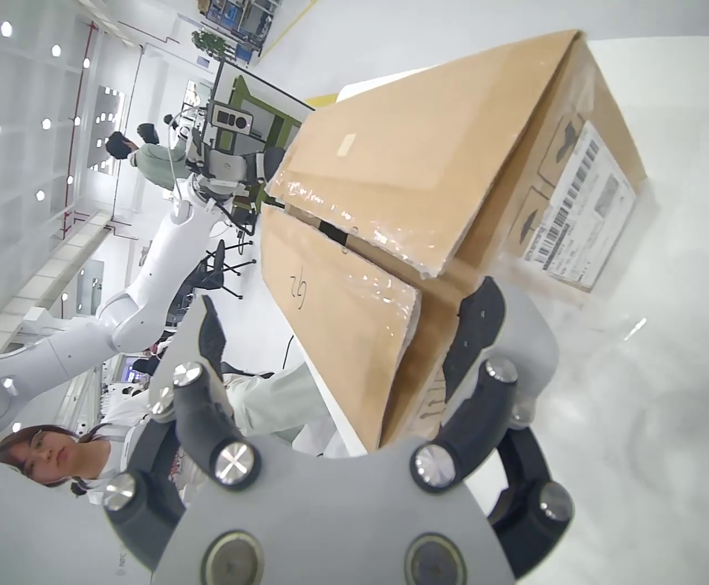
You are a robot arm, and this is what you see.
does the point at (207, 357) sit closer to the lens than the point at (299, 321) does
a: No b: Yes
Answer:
b
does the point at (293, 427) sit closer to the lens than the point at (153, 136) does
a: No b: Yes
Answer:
b
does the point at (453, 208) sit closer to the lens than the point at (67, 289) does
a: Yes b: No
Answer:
a
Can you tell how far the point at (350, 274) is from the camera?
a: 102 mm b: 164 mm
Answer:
b
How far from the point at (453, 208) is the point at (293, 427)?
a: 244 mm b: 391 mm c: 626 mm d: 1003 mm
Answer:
d
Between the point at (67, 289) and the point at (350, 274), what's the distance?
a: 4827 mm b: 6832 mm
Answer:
b
